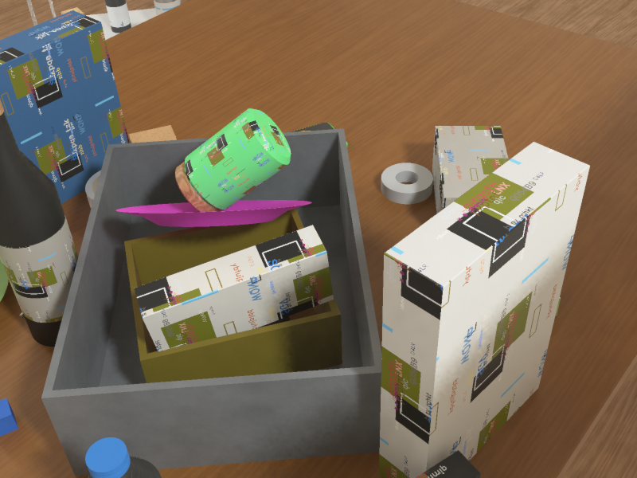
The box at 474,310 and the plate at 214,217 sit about 0.306 m from each other.
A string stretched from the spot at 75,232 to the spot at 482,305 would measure 0.637 m.
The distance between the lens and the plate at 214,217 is 0.773 m.
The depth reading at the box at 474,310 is 0.577 m.
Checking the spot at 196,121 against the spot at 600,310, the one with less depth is the spot at 600,310.
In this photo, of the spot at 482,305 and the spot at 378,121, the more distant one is the spot at 378,121.
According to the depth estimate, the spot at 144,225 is 1.031 m from the camera.
